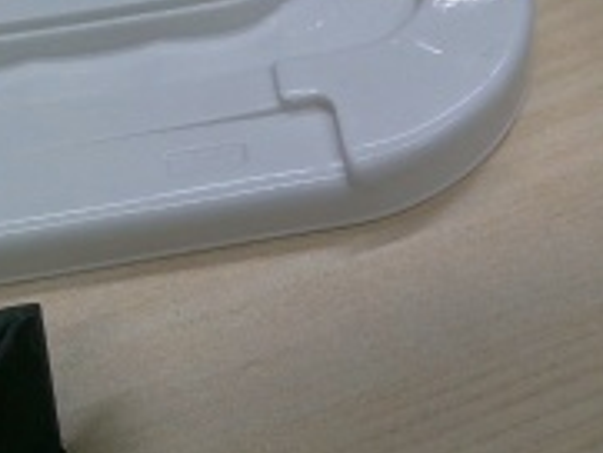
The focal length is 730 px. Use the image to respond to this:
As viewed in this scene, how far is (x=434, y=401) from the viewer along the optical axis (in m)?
0.100

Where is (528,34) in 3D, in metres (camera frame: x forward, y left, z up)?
(0.118, -0.037, 0.031)

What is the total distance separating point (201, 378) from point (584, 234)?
6.3 centimetres

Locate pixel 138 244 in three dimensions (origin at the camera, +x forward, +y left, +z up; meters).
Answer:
(0.111, 0.024, -0.003)

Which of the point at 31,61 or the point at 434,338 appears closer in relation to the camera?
the point at 434,338

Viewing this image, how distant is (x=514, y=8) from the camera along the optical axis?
12.0 centimetres

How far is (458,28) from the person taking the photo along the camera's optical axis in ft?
0.388

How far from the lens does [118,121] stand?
117mm

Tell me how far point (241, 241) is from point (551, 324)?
0.049 metres

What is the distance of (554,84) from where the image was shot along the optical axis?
0.420ft

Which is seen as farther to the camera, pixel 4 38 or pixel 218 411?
pixel 4 38

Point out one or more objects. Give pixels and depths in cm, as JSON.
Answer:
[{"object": "white lid", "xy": [48, 98], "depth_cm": 12.4}]

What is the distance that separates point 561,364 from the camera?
0.334ft

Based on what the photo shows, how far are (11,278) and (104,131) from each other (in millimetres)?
27

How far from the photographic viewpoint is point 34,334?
83mm

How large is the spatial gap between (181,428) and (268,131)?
1.80 inches

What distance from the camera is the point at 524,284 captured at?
4.28 inches

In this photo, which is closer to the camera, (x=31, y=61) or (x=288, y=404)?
(x=288, y=404)
